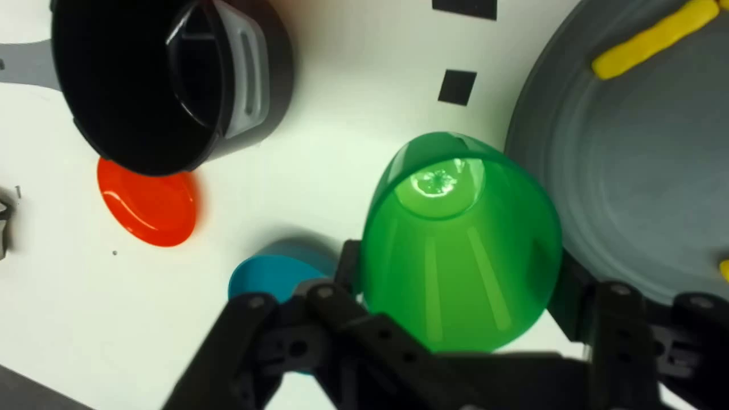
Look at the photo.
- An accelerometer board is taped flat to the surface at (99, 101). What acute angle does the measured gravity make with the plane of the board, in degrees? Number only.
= 8
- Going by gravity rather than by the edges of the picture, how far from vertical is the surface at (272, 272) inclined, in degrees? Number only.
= 81
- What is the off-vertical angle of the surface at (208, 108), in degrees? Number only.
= 73
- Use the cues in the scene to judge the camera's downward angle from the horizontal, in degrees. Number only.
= 60
